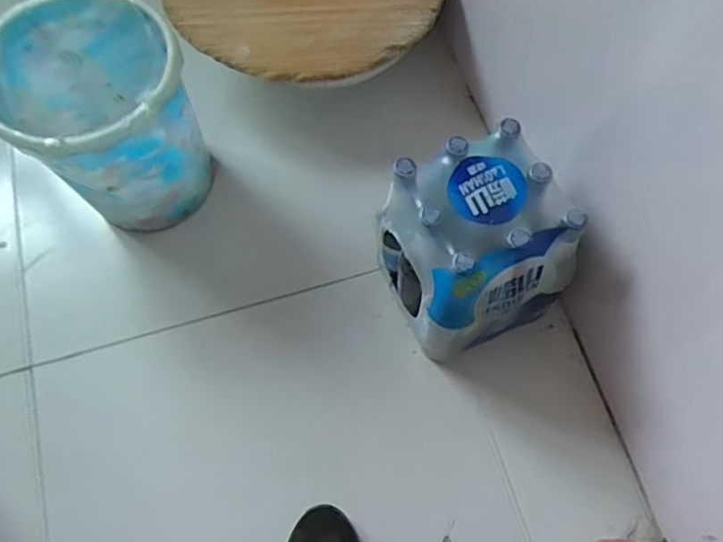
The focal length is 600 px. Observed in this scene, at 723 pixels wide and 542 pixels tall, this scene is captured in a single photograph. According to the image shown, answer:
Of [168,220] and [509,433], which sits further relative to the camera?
[168,220]

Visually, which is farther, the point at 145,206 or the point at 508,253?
the point at 145,206

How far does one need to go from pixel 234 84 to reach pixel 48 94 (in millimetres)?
251

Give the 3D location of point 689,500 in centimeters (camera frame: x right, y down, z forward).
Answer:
(54.0, 37.8, 93.3)

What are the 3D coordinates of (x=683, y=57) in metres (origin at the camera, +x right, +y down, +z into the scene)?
(0.515, -0.340, 0.939)

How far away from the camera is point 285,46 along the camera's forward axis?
915 mm

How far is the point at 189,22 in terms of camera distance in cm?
94.1

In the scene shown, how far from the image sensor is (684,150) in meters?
0.970

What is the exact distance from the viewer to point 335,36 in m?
0.904

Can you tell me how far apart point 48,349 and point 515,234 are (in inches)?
29.19

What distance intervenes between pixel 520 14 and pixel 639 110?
25.3 cm

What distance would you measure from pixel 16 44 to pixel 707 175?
40.29 inches

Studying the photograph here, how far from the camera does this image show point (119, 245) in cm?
101.9

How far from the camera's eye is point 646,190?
100.1 cm

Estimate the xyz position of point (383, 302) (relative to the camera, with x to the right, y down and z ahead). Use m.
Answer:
(0.034, 0.048, 0.905)

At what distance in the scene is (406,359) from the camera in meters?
0.887

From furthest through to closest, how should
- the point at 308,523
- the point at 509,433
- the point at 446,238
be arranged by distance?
the point at 509,433 > the point at 308,523 > the point at 446,238

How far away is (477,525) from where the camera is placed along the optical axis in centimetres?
77.9

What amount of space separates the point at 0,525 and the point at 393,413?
53.3cm

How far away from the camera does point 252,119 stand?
969 mm

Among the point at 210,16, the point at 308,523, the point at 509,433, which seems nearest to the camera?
the point at 308,523

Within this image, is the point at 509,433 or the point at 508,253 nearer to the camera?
the point at 508,253

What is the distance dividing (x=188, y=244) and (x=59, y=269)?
0.194m
